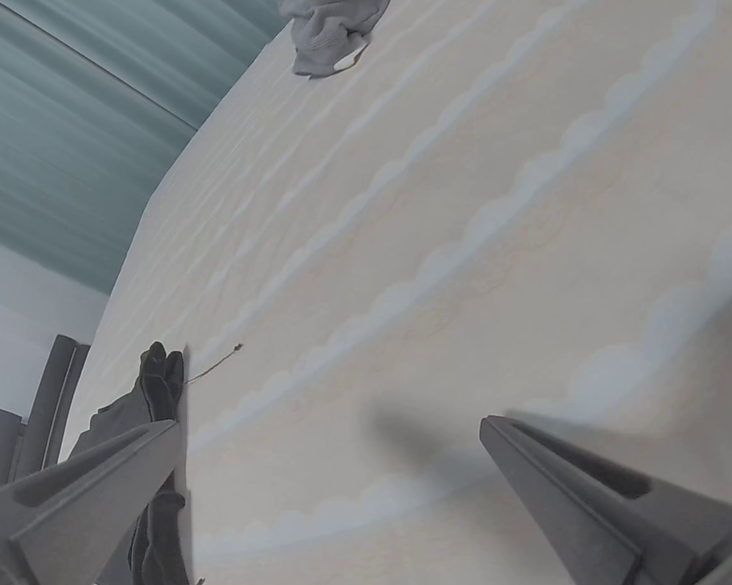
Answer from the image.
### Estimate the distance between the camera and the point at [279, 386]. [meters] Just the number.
0.181

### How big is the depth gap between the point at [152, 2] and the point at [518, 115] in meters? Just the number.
0.744

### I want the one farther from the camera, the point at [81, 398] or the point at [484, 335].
point at [81, 398]

